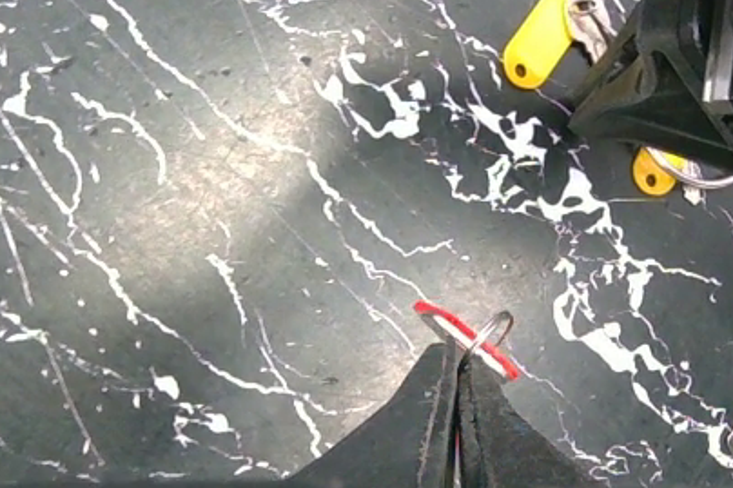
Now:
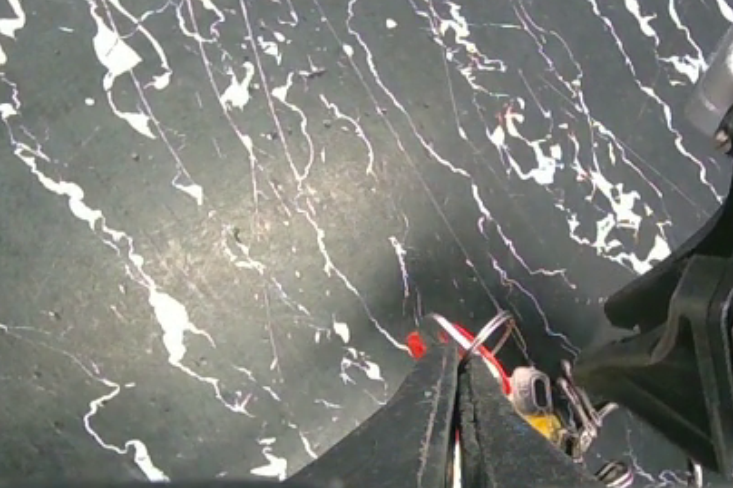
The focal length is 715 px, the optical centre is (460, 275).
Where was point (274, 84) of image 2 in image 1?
[5, 94]
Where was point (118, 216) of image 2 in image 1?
out of view
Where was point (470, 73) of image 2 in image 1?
[280, 12]
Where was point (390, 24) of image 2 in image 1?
out of view
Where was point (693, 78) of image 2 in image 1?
out of view
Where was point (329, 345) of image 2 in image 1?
[153, 406]
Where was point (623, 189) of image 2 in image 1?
[517, 118]
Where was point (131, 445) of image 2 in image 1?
out of view
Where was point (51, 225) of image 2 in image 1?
out of view
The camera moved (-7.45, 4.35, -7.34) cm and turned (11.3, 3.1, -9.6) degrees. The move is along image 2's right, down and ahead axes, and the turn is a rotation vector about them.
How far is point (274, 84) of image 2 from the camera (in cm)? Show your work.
In image 1: (5, 94)
Lens distortion: small
With the camera's turn undone = (5, 94) rotated by (-11.3, -3.1, 9.6) degrees = (-6, 159)
Parallax in x = -6 - 274 = -280 px
Pixels from centre = -6 - 460 = -466 px
Depth = (focal length × move right - pixels from centre × move ahead) / parallax = (715 × (-7.45) - (-466) × (-7.34)) / (-280) = (-5326.75 - 3420.44) / (-280) = -8747.19 / (-280) = 31.2 cm
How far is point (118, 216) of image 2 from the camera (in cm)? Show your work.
In image 1: out of view, so can't triangulate
Depth ≈ 27.3 cm
